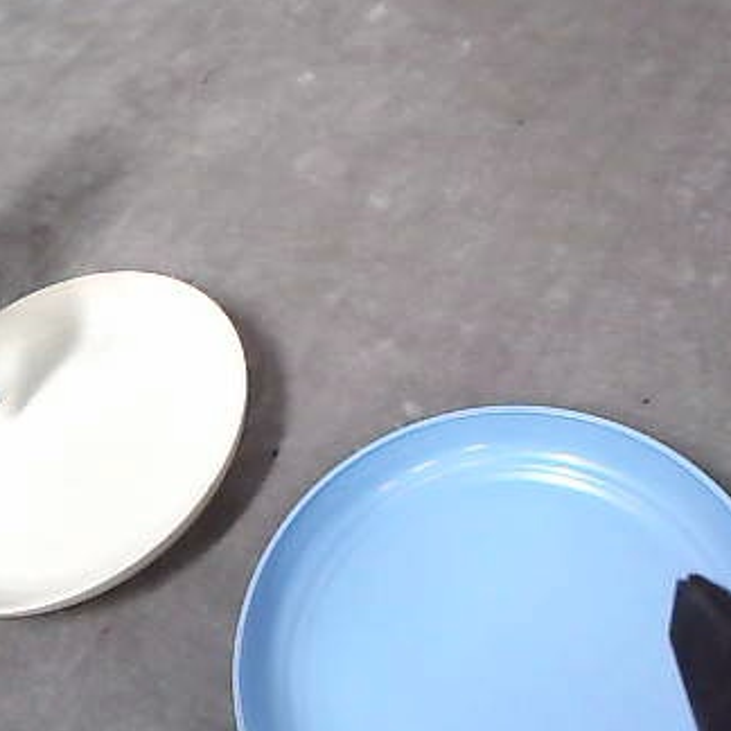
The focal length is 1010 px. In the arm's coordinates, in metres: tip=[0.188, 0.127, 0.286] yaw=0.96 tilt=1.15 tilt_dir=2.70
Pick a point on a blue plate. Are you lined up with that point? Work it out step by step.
Blue plate: at (506, 650)
Going straight down, the gripper lands: below the picture
Error right in the picture ≈ -0.010 m
Error up in the picture ≈ 0.121 m
Picture right, in the arm's axes = (cos(yaw), sin(yaw)) = (cos(0.96), sin(0.96)) = (0.574, 0.819)
Picture up, in the arm's axes = (-sin(yaw), cos(yaw)) = (-0.819, 0.574)
Move = error right × picture right + error up × picture up = -0.010 × (0.574, 0.819) + 0.121 × (-0.819, 0.574) = (-0.105, 0.061) m
New position = tip + move = (0.188, 0.127) + (-0.105, 0.061) = (0.083, 0.188) m
Length of the move = √((-0.105)² + 0.061²) = 0.121 m
Lined up (within 0.02 m)? 0.121 ≥ 0.02, so no
